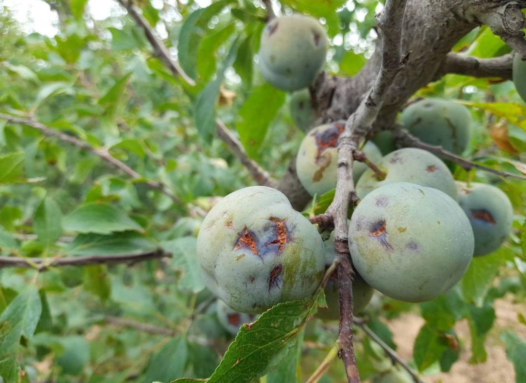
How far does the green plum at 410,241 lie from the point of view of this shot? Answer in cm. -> 14.2 cm
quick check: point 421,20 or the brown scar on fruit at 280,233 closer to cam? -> the brown scar on fruit at 280,233
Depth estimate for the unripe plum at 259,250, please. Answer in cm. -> 14.4 cm
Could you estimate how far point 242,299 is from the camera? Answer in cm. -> 14.8 cm
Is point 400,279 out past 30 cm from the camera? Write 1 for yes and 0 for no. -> 0
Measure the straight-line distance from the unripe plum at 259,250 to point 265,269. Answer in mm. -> 6 mm
